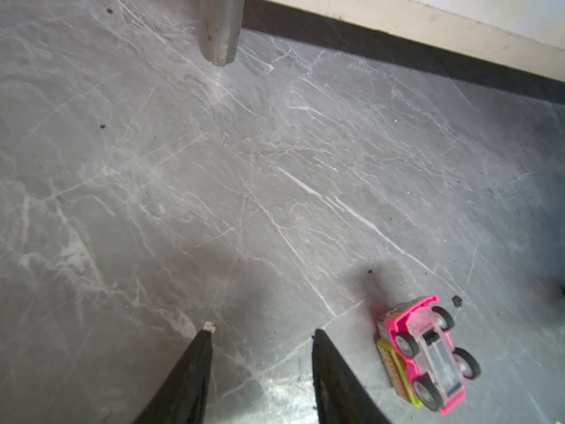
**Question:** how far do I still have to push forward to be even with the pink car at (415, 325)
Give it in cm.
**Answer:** 1.7 centimetres

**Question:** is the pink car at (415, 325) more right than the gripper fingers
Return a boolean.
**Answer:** True

